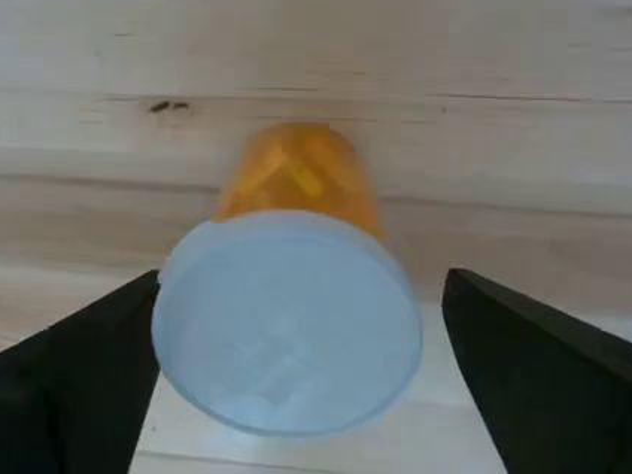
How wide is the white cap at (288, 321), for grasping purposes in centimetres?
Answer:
4 cm
